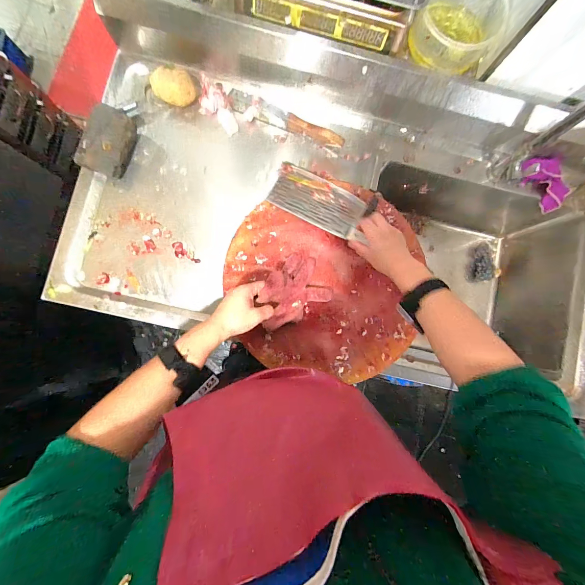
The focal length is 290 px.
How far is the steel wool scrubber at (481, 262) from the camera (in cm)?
89.0
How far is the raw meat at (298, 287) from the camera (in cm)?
53.6
